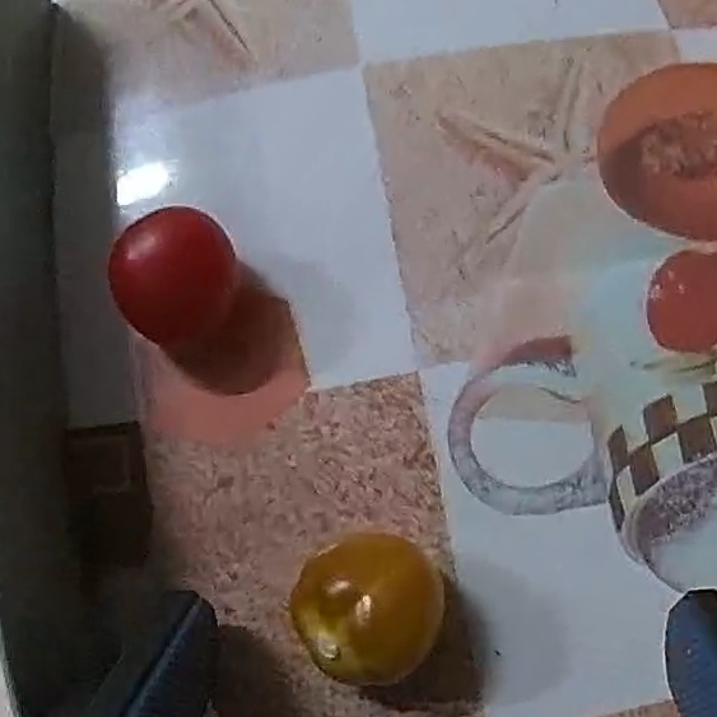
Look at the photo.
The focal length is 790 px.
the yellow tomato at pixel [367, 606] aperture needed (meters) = 0.023
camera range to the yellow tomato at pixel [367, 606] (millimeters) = 108
